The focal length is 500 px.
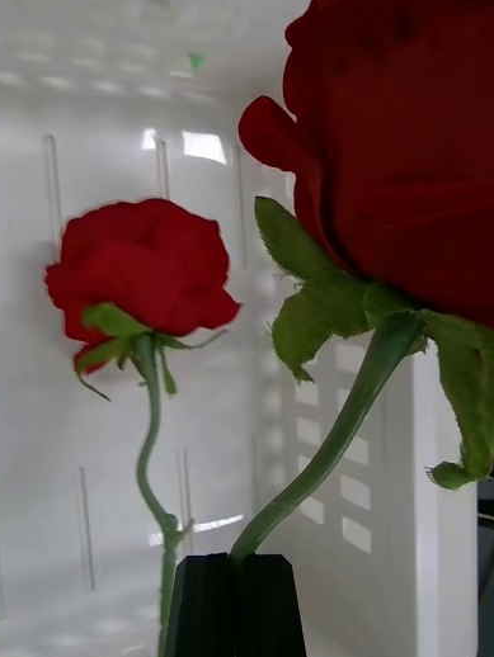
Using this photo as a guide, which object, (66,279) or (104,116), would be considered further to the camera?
(104,116)

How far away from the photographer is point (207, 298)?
233 mm

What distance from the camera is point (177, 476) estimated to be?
30.0 centimetres

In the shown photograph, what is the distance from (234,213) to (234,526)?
0.20m

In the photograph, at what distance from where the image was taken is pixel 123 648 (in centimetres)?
28.4

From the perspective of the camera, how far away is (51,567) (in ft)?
0.88

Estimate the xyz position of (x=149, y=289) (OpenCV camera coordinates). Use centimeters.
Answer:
(-4.2, -1.7, 21.2)

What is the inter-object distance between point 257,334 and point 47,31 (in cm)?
19.3

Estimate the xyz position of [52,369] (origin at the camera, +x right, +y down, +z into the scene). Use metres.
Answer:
(-0.103, 0.022, 0.261)

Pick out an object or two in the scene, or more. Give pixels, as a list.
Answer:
- red rose [436,119]

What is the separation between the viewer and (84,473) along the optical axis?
0.898ft

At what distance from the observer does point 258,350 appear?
12.40 inches

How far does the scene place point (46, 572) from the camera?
26.8cm

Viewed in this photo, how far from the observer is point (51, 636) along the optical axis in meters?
0.27

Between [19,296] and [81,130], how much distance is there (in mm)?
94

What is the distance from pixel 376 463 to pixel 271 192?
170 mm

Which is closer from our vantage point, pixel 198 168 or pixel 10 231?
pixel 10 231

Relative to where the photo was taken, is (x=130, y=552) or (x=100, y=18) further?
(x=130, y=552)
